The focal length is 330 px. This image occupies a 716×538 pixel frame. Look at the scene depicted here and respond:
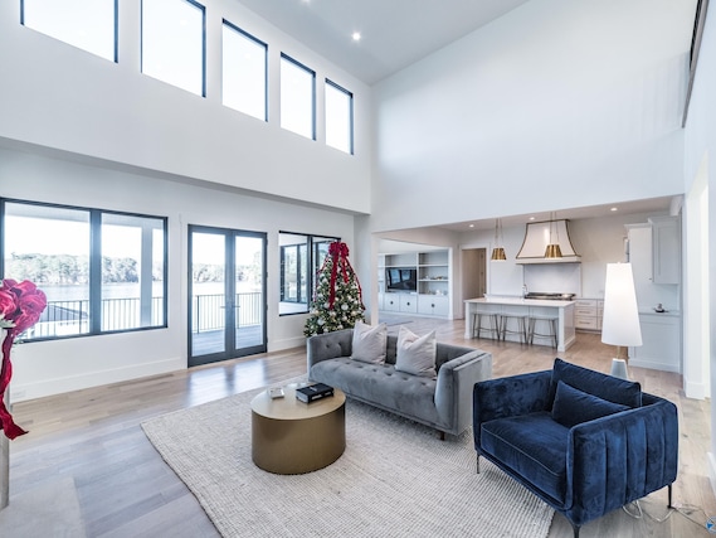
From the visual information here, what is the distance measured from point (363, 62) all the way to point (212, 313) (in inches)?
225

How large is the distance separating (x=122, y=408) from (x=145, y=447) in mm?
1119

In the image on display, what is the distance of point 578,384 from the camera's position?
2.45m

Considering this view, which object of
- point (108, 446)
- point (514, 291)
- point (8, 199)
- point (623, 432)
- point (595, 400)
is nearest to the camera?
point (623, 432)

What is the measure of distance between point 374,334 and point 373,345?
0.14 metres

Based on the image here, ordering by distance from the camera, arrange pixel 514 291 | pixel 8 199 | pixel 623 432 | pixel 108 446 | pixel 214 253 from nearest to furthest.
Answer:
pixel 623 432, pixel 108 446, pixel 8 199, pixel 214 253, pixel 514 291

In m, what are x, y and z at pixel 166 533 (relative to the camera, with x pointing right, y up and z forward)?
(-1.13, -1.56, 1.97)

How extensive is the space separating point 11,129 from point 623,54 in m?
7.34

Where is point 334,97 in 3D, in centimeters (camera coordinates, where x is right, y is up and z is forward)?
(-51, 363, 703)

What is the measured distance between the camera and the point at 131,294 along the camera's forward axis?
4.86m

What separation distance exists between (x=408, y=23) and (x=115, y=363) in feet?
23.1

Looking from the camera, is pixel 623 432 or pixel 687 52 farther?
pixel 687 52

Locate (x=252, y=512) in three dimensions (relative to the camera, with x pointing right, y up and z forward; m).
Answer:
(-0.67, -1.55, 2.12)

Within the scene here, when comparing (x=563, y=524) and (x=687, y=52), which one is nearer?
(x=563, y=524)

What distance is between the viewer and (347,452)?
2786 millimetres

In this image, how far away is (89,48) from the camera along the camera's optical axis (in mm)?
3984

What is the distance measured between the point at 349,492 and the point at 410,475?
49cm

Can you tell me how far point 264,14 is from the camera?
551 centimetres

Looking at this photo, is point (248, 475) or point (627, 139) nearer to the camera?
point (248, 475)

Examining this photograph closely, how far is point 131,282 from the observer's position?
4.86 m

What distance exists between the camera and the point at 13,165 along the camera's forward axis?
3891 mm

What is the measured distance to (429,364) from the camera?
351 cm

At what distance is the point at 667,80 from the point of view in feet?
13.6
